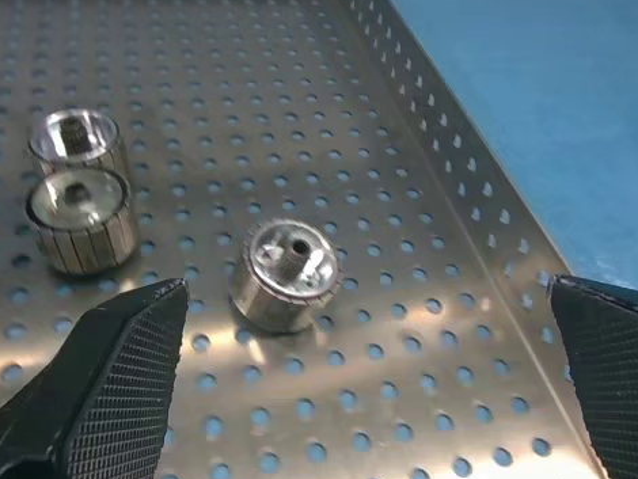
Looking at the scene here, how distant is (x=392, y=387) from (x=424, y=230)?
0.097 m

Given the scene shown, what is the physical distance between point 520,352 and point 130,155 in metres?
0.225

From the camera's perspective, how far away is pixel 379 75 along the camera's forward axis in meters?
0.384

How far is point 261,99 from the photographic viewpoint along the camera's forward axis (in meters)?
0.349

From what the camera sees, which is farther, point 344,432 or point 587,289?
point 344,432

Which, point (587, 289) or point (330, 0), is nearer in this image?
point (587, 289)

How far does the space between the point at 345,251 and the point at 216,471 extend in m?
0.124

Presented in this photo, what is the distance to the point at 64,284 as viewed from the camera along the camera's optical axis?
0.764 feet

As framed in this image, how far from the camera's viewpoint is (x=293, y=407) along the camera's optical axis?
21.7 centimetres

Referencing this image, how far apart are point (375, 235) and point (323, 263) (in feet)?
0.210

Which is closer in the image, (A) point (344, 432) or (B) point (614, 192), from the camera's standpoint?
(A) point (344, 432)

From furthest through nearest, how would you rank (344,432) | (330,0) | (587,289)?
(330,0) > (344,432) > (587,289)

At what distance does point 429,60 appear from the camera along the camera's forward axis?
1.048ft

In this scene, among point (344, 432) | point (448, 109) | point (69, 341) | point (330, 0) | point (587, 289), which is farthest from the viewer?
point (330, 0)

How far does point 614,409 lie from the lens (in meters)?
0.084

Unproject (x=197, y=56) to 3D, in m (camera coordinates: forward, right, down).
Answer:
(0.368, -0.085, -0.127)

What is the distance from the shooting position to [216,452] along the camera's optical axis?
201mm

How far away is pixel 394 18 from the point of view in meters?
0.357

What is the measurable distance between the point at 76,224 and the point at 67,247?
0.012m

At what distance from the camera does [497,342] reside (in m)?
0.255

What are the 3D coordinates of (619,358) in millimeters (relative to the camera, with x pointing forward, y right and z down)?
(83, 46, 18)

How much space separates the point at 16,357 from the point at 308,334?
11.9 centimetres

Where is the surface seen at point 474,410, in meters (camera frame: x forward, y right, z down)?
(0.231, 0.066, 0.073)
